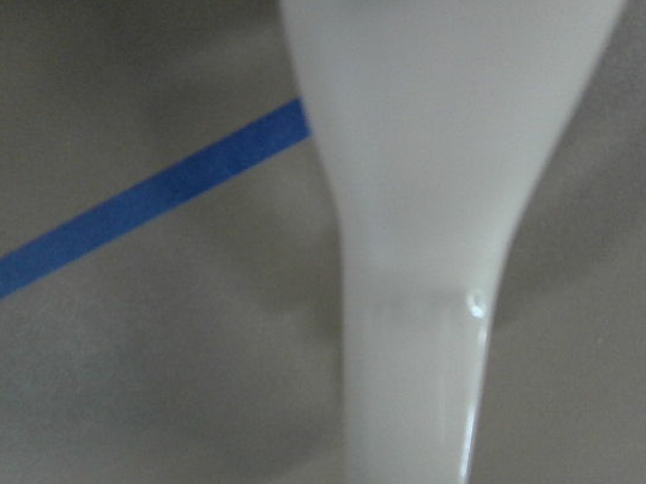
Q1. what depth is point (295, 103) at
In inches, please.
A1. 5.4

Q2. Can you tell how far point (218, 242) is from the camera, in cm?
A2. 15.2

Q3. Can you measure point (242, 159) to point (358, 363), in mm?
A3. 65

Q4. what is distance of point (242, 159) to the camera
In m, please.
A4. 0.142

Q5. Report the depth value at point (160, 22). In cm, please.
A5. 12.8

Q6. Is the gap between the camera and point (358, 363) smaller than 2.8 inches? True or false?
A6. false

